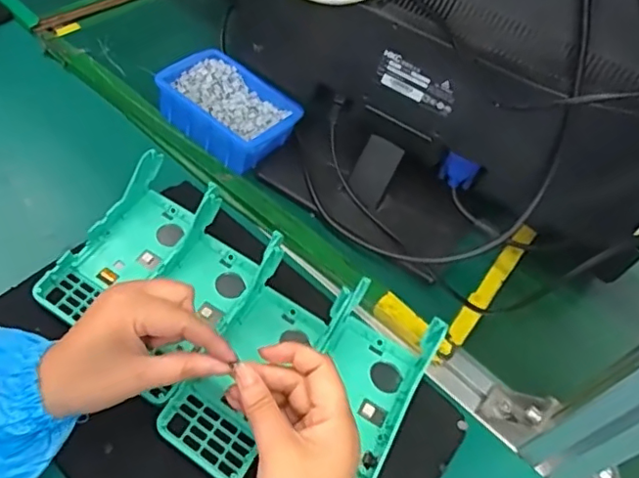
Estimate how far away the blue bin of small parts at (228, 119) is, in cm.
62.7
